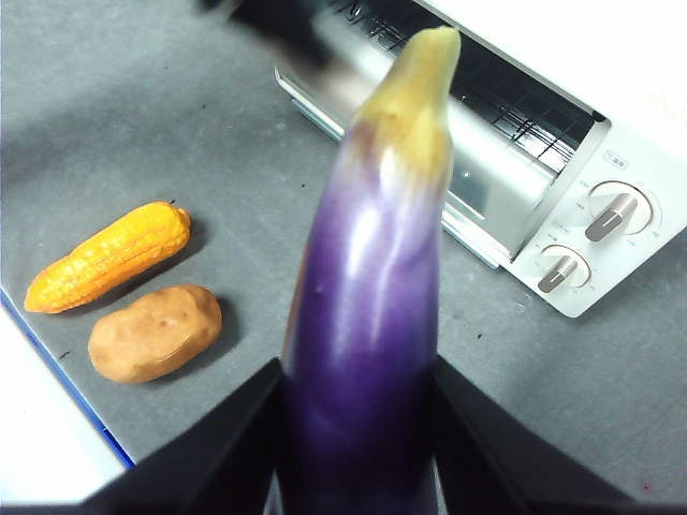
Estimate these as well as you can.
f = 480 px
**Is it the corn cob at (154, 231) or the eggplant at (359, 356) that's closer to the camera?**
The eggplant.

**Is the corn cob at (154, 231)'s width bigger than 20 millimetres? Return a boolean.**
True

